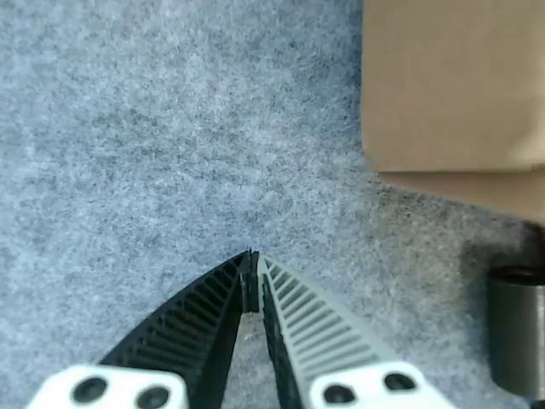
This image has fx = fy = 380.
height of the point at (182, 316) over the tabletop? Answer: 28mm
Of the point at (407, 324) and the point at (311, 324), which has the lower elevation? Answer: the point at (407, 324)
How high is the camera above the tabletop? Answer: 117mm
